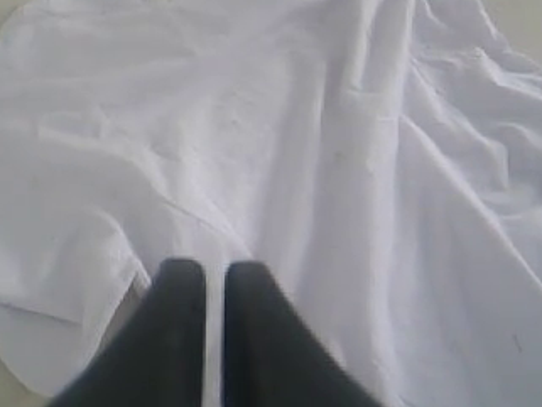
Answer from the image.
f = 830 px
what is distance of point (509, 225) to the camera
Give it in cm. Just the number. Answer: 65.7
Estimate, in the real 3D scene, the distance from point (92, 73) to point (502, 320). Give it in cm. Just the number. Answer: 36.0
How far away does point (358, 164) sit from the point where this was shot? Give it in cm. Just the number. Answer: 65.1
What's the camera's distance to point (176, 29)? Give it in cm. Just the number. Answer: 68.1
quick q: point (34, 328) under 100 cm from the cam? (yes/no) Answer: yes
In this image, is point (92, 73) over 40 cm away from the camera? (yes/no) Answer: yes
